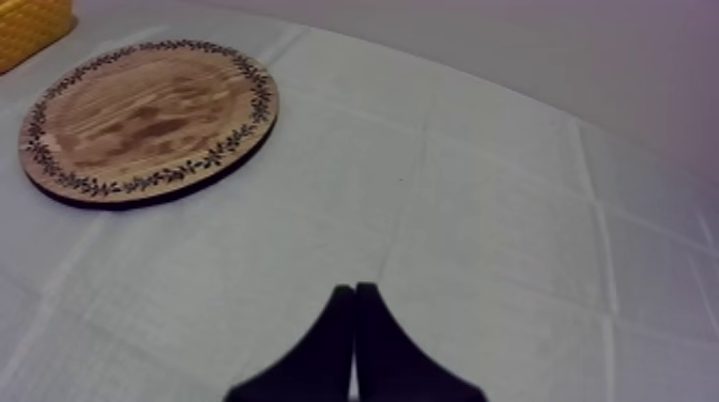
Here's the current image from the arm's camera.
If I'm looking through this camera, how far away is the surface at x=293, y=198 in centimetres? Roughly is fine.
roughly 35 cm
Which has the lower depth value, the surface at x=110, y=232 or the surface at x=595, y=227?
the surface at x=110, y=232
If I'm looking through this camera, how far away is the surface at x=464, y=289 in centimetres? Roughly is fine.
roughly 33 cm
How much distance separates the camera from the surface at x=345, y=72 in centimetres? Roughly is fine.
roughly 52 cm
